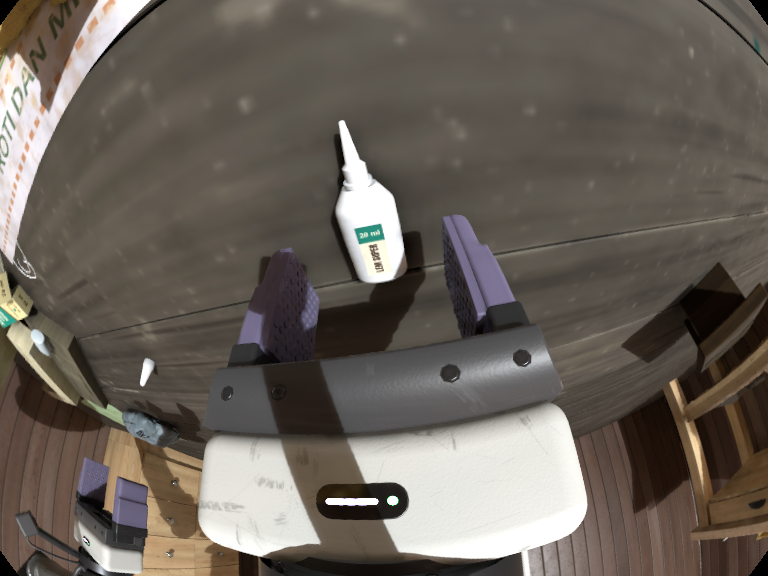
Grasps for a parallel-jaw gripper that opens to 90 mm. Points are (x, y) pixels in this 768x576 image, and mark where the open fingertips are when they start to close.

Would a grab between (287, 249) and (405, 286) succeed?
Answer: No

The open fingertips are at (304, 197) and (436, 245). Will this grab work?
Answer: Yes

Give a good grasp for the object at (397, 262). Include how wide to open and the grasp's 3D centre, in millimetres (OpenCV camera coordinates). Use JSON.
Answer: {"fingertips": [[316, 211], [416, 192]], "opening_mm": 51, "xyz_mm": [-9, -43, 133]}

